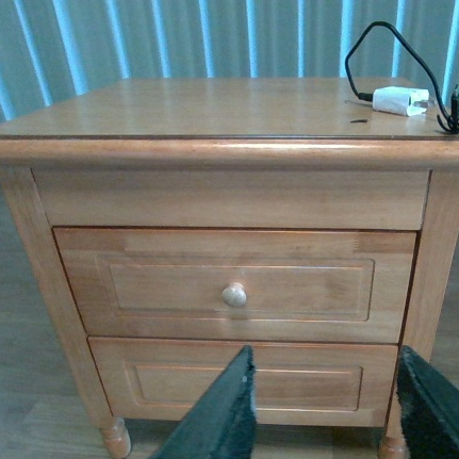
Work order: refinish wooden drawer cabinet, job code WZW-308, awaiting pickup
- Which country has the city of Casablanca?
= Morocco
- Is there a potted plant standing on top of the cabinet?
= No, there isn't.
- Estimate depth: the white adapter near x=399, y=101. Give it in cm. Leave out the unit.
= 43.5
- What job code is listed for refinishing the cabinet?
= The job code listed is WZW-308.
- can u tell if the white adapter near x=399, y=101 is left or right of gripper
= right
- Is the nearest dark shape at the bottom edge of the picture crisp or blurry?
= Rather blurry
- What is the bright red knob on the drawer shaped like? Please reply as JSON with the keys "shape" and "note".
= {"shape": "round", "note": "The knob is whitish, not bright red."}
